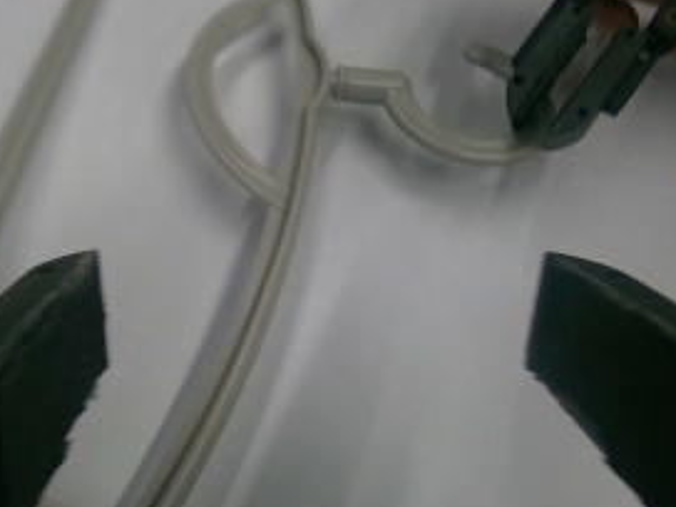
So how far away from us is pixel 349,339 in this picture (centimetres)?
16.9
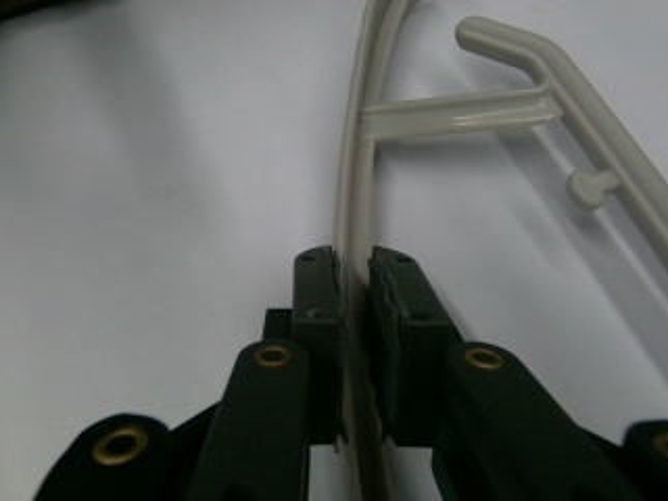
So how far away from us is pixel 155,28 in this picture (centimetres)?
16.6
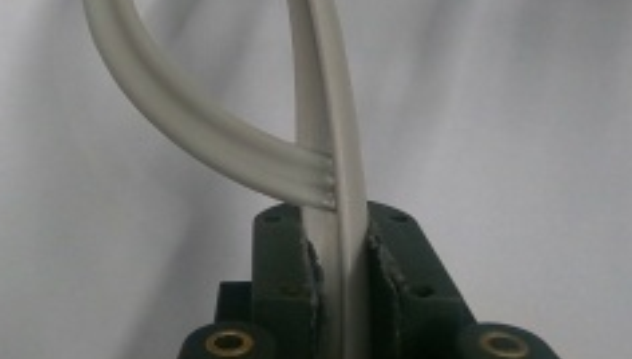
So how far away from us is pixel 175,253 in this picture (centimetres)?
13.0
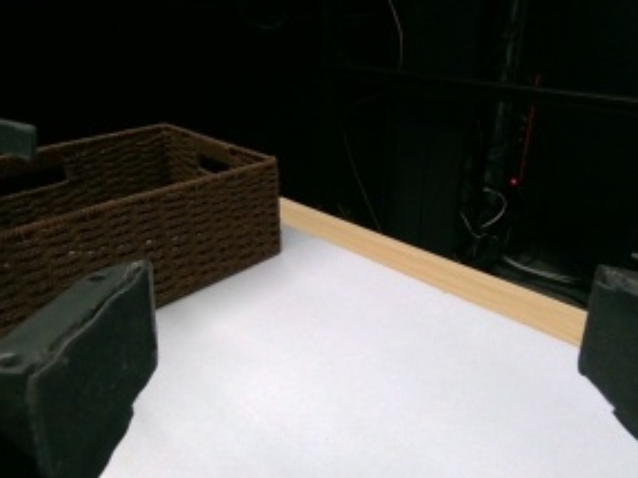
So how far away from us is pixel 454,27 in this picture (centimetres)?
127.6
